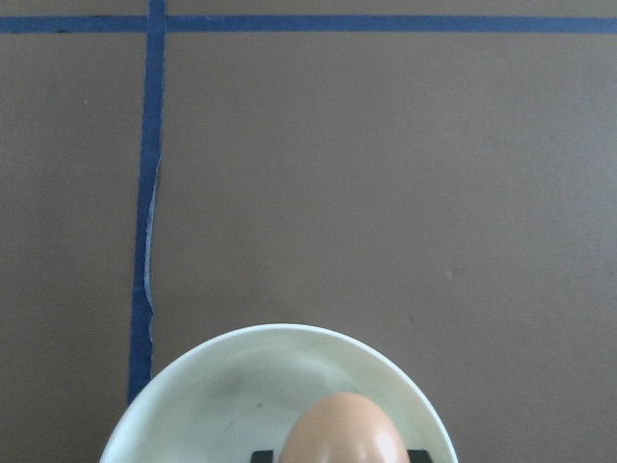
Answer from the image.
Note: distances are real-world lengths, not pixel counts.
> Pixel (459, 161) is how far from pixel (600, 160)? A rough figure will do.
around 7 cm
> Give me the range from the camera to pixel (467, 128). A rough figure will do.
around 23 cm
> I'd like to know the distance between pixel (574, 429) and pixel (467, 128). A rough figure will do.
around 15 cm
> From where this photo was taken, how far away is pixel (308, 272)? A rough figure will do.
around 21 cm
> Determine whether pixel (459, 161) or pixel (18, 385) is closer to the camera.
pixel (18, 385)
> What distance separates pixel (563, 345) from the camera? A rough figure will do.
around 21 cm
